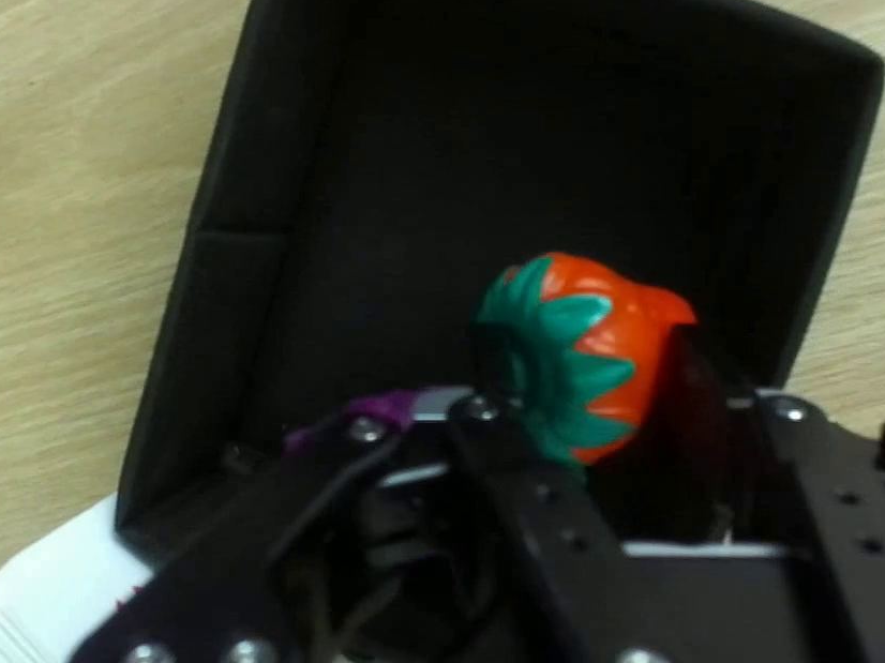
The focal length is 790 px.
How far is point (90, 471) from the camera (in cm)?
26.8
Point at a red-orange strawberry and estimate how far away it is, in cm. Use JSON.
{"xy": [603, 320], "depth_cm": 15.1}
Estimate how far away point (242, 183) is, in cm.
19.5
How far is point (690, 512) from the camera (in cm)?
18.1
